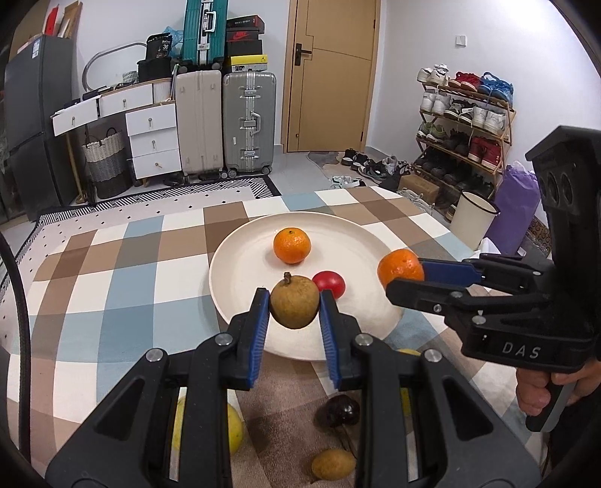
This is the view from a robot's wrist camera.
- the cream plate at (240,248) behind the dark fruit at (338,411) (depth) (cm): 13.9
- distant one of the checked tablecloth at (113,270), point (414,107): point (414,107)
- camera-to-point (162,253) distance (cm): 25.8
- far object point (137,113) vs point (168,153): point (168,153)
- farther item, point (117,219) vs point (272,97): point (272,97)
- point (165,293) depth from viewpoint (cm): 21.0
